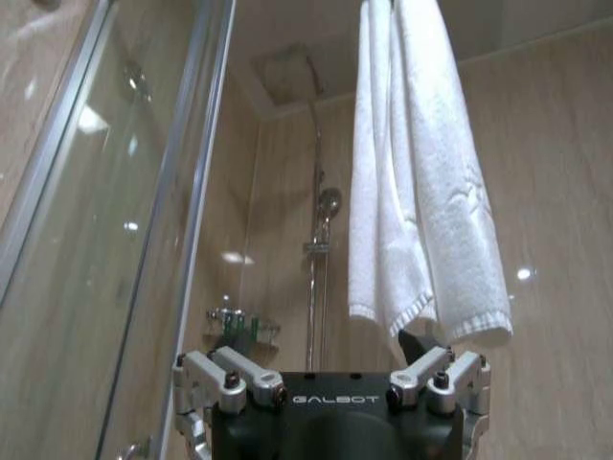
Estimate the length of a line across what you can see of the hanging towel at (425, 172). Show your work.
Physical size ~ 22.2 cm
Edges: (351, 187), (478, 163)
Apparent size = sqrt((478 - 351)**2 + (187 - 163)**2) = 129 px
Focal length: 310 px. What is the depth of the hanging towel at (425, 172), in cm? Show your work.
Depth = focal length * physical size / apparent size = 310 * 22.2 / 129 = 53.3 cm
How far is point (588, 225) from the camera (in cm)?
101.3
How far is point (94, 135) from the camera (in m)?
0.759
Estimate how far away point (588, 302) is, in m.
0.951
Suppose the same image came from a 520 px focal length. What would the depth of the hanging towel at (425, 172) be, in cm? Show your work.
Depth = focal length * physical size / apparent size = 520 * 22.2 / 129 = 89.5 cm
